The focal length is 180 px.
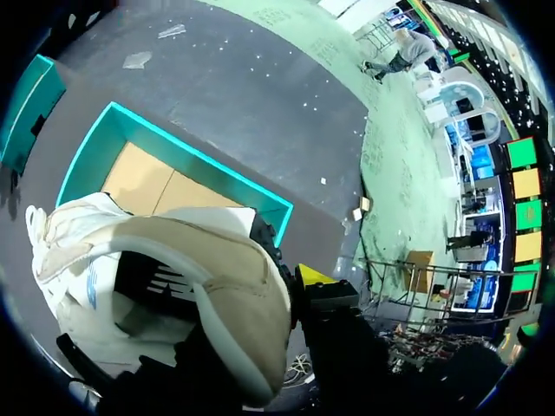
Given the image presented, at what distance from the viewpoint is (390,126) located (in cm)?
232.5

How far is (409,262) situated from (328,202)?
5.539ft

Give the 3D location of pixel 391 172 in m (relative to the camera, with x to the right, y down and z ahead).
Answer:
(1.441, -0.352, 2.087)

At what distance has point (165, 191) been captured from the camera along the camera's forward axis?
0.322m

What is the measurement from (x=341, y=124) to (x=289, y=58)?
946 millimetres

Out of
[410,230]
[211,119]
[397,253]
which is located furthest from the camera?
[410,230]

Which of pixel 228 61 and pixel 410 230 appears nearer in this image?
pixel 228 61

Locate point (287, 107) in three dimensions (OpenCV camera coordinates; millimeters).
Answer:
(52, -801, 1450)

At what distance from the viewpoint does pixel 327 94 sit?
173.7cm

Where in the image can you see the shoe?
[174,268]

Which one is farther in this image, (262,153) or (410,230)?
(410,230)

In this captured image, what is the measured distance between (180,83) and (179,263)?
1.521 metres

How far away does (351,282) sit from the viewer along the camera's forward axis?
154.3 cm

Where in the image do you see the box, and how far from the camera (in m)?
(131,131), 0.233 m

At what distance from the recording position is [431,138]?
3.698 meters

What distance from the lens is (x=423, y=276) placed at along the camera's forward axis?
5.731ft

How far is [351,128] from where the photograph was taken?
1815mm

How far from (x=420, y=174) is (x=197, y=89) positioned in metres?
3.575

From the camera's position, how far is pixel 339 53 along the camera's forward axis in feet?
6.930
